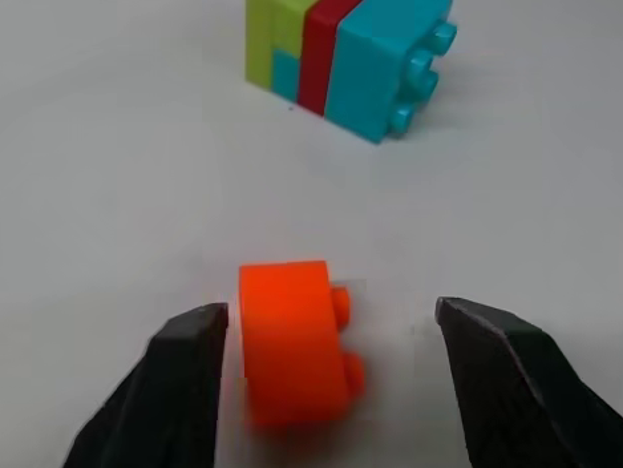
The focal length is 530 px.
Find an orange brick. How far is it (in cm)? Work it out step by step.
Position in the image: (295, 342)
Edge pixels: (243, 350), (340, 342)
Size in pixels = sqrt((340 - 243)**2 + (350 - 342)**2) = 97 px
Actual size ~ 1.9 cm
Depth = focal length * actual size / size in pixels = 530 * 1.9 / 97 = 10.4 cm
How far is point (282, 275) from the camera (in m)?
0.111
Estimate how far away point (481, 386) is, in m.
0.082
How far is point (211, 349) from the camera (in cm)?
8.6
